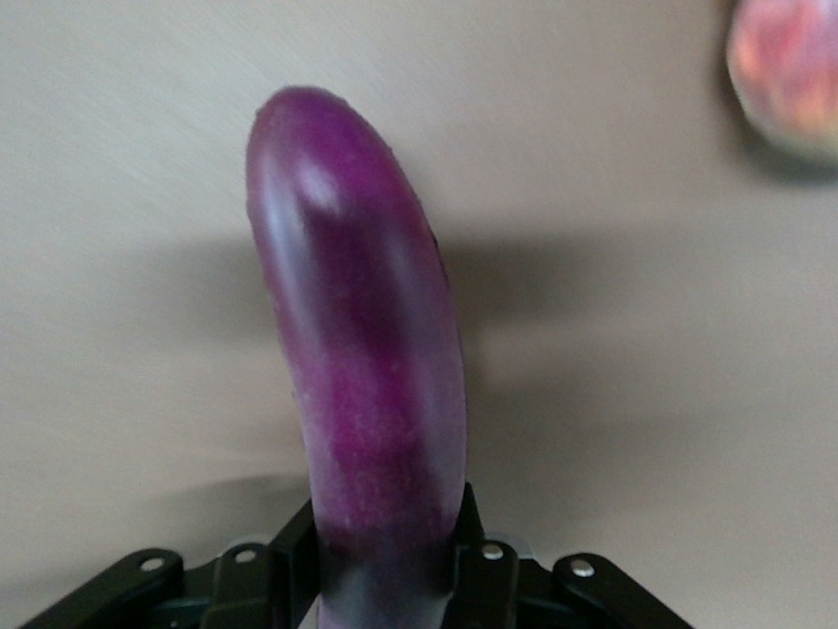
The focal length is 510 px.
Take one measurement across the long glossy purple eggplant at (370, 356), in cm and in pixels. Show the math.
True size: about 3.4 cm
Endpoints: (291, 370), (459, 341)
Apparent size = sqrt((459 - 291)^2 + (370 - 341)^2) = 170 px
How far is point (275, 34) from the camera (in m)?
0.126
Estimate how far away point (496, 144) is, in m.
0.141
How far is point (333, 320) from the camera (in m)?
0.087
